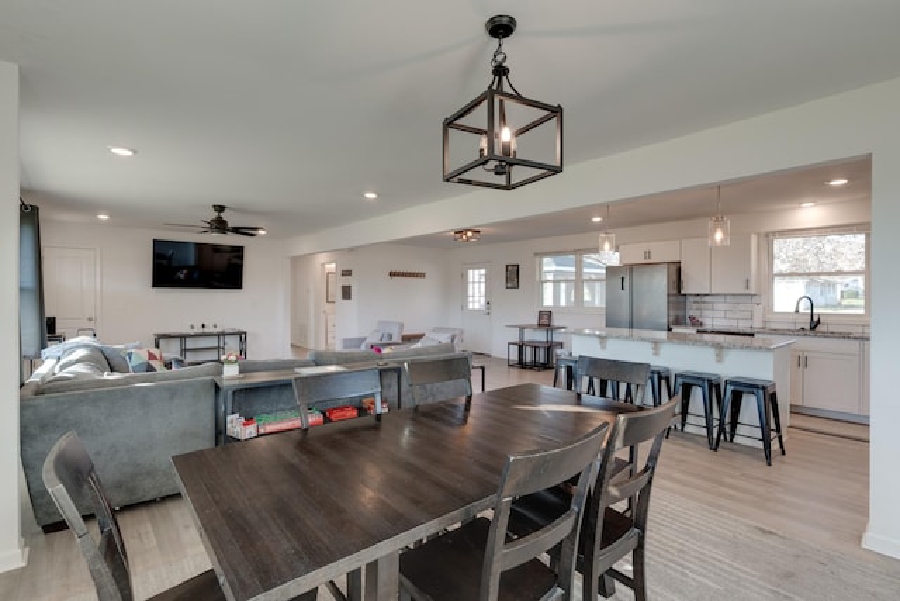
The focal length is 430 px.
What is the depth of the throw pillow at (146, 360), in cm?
421.1
